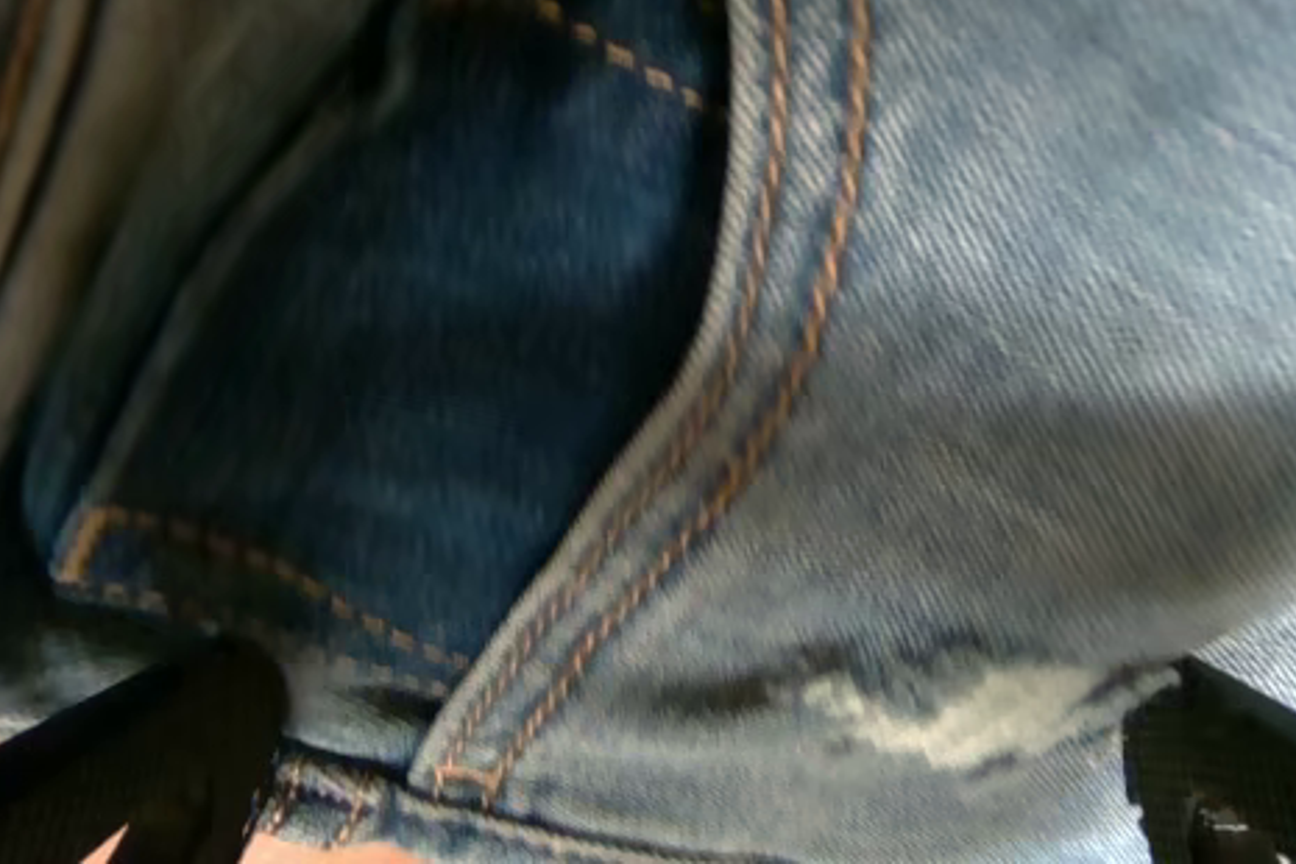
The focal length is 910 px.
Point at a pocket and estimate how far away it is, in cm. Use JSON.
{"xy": [402, 374], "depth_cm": 8.2}
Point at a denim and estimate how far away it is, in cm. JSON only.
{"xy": [1113, 176], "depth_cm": 7.9}
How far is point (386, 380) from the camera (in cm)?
8.2
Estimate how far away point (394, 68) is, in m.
0.073
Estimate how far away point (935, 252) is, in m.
0.079
